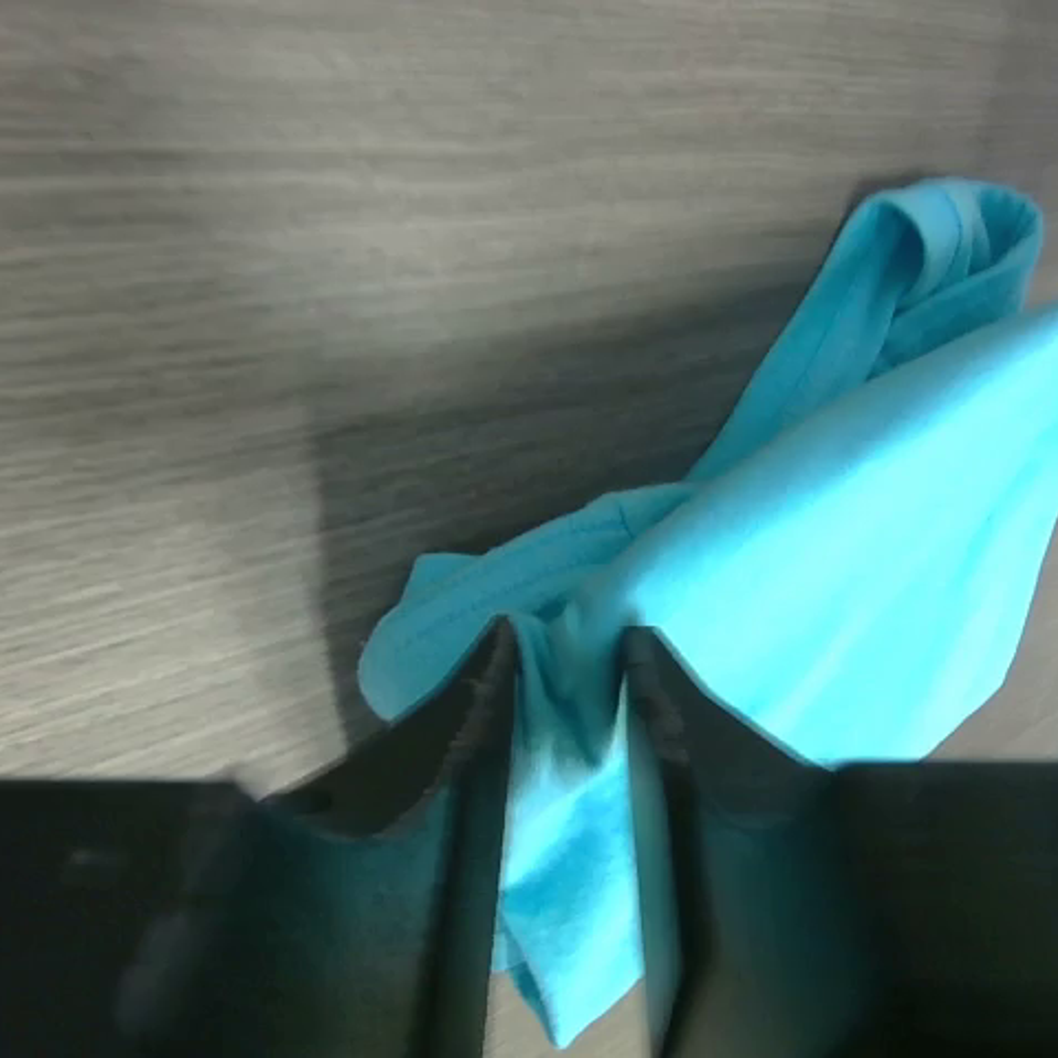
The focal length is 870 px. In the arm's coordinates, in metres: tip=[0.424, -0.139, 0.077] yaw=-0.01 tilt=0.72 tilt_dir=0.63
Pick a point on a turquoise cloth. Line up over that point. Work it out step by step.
Turquoise cloth: at (836, 567)
Spot straight below the gripper: (575, 639)
Error right in the image ≈ 0.076 m
Error up in the image ≈ -0.012 m (measured in the arm's xy plane; from this camera angle, the point appears above the landing spot)
Image right, in the arm's axes = (cos(yaw), sin(yaw)) = (cos(-0.01), sin(-0.01)) = (1.000, -0.010)
Image up, in the arm's axes = (-sin(yaw), cos(yaw)) = (0.010, 1.000)
Move = error right × image right + error up × image up = 0.076 × (1.000, -0.010) + (-0.012) × (0.010, 1.000) = (0.076, -0.013) m
Target = tip + move = (0.424, -0.139) + (0.076, -0.013) = (0.500, -0.152) m
Length of the move = √(0.076² + (-0.013)²) = 0.077 m
Lined up before the move (within 0.02 m)? 0.077 ≥ 0.02, so no
